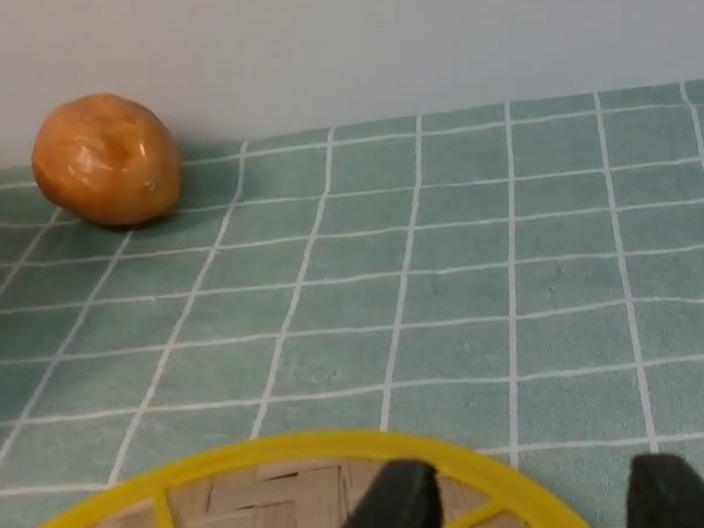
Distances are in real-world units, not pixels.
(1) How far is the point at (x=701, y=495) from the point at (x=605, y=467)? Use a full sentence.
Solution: A string stretched from the point at (x=701, y=495) to the point at (x=605, y=467) would measure 23.2 cm.
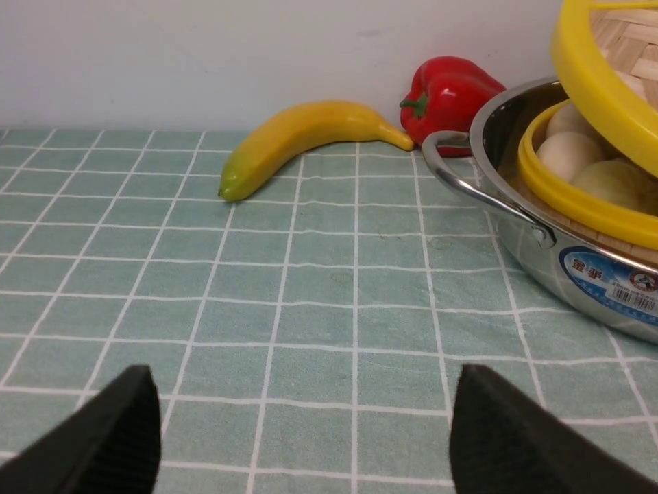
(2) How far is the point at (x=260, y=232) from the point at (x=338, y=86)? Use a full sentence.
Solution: A string stretched from the point at (x=260, y=232) to the point at (x=338, y=86) would measure 18.1 cm.
